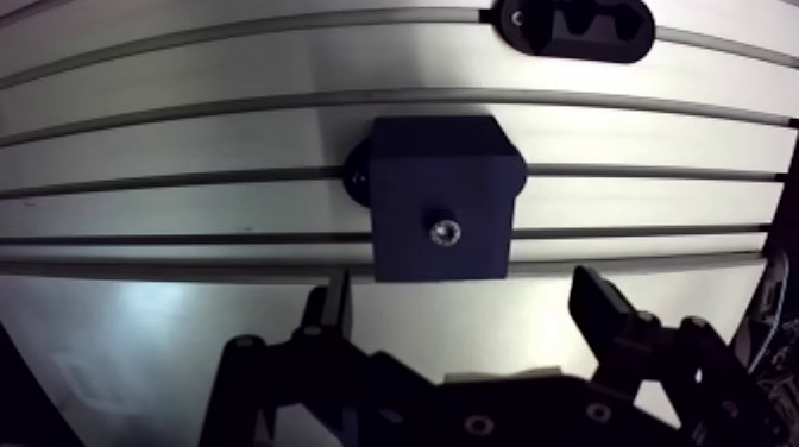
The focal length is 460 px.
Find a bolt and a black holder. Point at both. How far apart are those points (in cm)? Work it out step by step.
Bolt: at (444, 230), depth ≈ 23.1 cm
Black holder: at (576, 24), depth ≈ 21.3 cm
Gap across the image ≈ 13.3 cm
Depth gap = 23.1 - 21.3 = 1.8 cm
Total distance = √(gap across the image² + depth gap²) = √(13.3² + 1.8²) = 13.4 cm
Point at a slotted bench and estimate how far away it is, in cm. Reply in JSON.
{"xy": [178, 130], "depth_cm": 28.3}
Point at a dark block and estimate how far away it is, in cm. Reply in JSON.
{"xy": [410, 167], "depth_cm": 21.9}
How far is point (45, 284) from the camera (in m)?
0.347
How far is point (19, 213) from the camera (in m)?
0.322
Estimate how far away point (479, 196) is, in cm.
22.6
